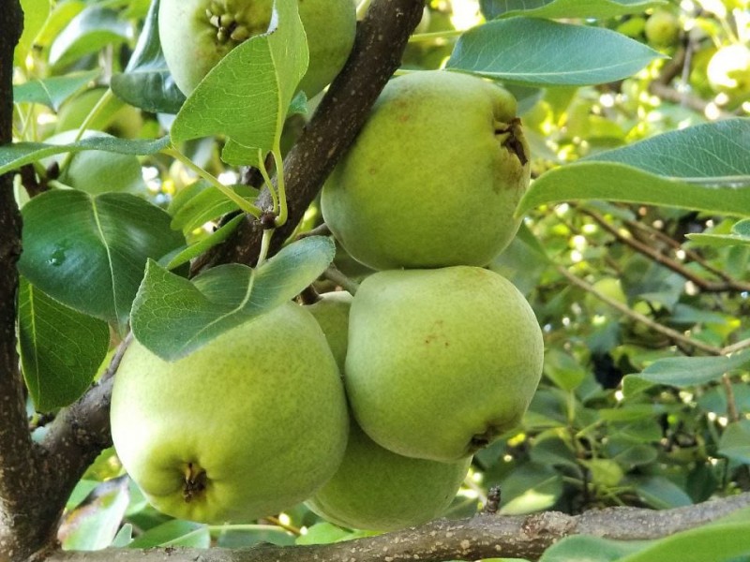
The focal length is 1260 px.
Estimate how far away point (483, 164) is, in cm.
39.9
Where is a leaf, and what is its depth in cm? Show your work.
Location: (547, 53)
Edge pixels: (454, 50), (662, 55)
Size in the image = √((662 − 454)² + (55 − 50)²) = 208 px
Actual size ≈ 7.0 cm
Depth = focal length × actual size / size in the image = 1260 × 7.0 / 208 = 42.4 cm
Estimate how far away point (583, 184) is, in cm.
29.2
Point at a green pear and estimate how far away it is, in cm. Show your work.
Location: (232, 421)
Edge pixels: (120, 458), (341, 383)
Size in the image = √((341 − 120)² + (458 − 383)²) = 233 px
Actual size ≈ 6.7 cm
Depth = focal length × actual size / size in the image = 1260 × 6.7 / 233 = 36.2 cm
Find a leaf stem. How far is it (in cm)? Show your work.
Location: (214, 182)
Edge pixels: (167, 147), (260, 215)
Size in the image = √((260 − 167)² + (215 − 147)²) = 115 px
Actual size ≈ 3.6 cm
Depth = focal length × actual size / size in the image = 1260 × 3.6 / 115 = 39.4 cm
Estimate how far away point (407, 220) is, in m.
0.398
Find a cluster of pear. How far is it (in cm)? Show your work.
Location: (362, 352)
Edge pixels: (212, 521), (523, 139)
Size in the image = √((523 − 212)² + (521 − 139)²) = 493 px
Actual size ≈ 15.0 cm
Depth = focal length × actual size / size in the image = 1260 × 15.0 / 493 = 38.3 cm
